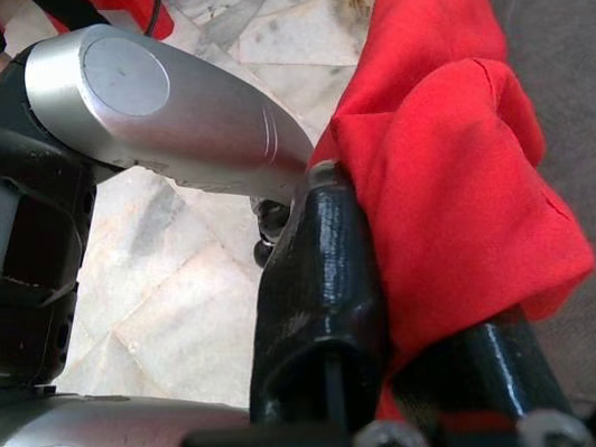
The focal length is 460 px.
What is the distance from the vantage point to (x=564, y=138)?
421 mm

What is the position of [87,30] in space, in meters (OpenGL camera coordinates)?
(-0.121, 0.111, -0.263)

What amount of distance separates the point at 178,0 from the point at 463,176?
1.319m

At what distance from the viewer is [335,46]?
1.032 m

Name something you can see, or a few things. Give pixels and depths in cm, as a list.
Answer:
- marble floor [186, 258]: 92.6 cm

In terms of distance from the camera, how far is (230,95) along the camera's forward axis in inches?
12.92

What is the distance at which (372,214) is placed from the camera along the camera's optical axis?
62 mm

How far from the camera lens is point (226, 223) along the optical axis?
3.055 ft

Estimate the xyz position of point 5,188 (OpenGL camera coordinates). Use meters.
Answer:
(-0.137, 0.016, -0.219)

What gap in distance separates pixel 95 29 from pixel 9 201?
11.4cm

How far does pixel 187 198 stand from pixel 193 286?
0.190m

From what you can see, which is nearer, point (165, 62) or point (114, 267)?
point (165, 62)

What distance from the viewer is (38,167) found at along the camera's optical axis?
0.239m

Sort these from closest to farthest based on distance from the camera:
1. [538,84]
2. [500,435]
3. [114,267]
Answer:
[500,435] → [538,84] → [114,267]

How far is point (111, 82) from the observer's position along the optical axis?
0.259 metres

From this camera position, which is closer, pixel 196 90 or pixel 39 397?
pixel 39 397

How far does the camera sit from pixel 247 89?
0.356m

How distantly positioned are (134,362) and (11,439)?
2.361ft
